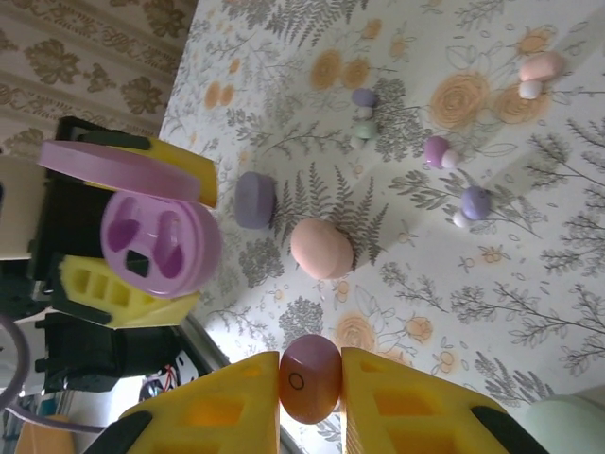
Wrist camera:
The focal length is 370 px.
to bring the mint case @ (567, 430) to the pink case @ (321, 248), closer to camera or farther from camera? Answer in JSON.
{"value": "farther"}

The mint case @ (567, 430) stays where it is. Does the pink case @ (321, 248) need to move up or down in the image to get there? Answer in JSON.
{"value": "down"}

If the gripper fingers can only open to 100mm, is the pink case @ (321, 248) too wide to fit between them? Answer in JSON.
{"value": false}

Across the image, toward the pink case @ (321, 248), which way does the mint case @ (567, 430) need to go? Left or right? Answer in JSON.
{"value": "left"}

